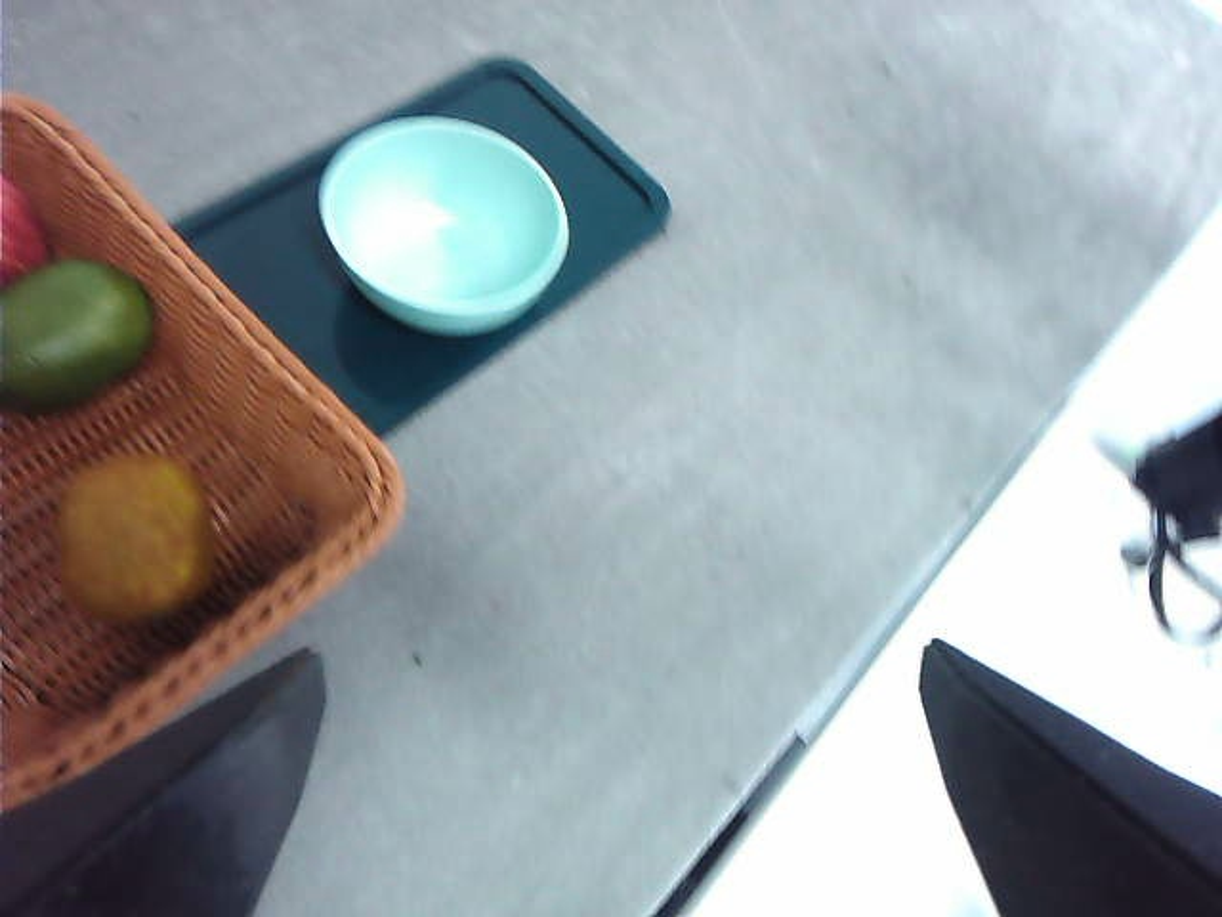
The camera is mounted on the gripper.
Which is it in the photo: is the bowl at pixel x=443, y=218 to the left or to the right of the green fruit at pixel x=73, y=316? Format: JSON Answer: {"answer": "right"}
Moving the green fruit at pixel x=73, y=316 horizontally to reach the dark green tray at pixel x=260, y=237: right or left? Format: JSON Answer: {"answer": "right"}
In camera-relative terms, what left/right, up/down and forward/back movement carries the dark green tray at pixel x=260, y=237 to the position of the wicker basket at pixel x=302, y=486? [millimetres] No need to be exact. Count right and up and forward as positive. Format: JSON Answer: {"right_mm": 50, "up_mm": -133, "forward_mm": -75}
Check this for me: is the bowl at pixel x=443, y=218 wider than 73mm? Format: JSON Answer: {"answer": true}
